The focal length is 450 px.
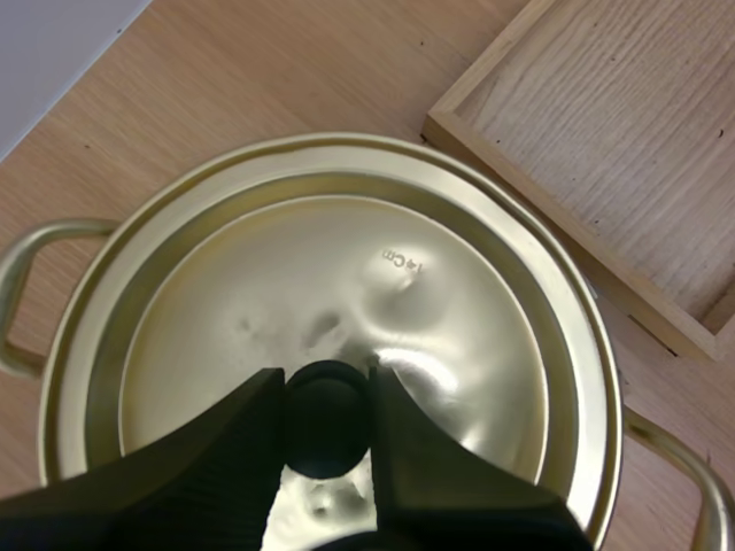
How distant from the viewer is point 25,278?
5.04 inches

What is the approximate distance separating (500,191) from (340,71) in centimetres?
12.4

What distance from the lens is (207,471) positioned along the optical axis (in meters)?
0.073

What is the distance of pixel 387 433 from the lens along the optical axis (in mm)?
82

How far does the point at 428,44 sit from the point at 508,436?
183 millimetres

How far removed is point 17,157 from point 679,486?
35.2 centimetres

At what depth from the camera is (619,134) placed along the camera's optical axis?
206mm

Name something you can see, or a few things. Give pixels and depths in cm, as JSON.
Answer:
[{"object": "lid", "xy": [379, 277], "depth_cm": 14.1}]

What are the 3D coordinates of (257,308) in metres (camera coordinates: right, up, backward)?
(-0.036, -0.012, -0.141)

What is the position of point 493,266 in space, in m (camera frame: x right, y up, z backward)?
(0.038, 0.001, -0.142)

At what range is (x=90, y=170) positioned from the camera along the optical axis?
21.9 centimetres

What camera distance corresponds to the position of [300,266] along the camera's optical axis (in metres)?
0.142

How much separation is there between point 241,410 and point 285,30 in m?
0.197

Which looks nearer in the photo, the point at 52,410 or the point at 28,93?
the point at 52,410

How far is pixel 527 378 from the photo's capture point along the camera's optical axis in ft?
0.458

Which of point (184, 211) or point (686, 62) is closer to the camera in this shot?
point (184, 211)

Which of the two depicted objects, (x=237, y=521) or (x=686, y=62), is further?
(x=686, y=62)

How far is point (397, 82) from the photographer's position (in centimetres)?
21.9
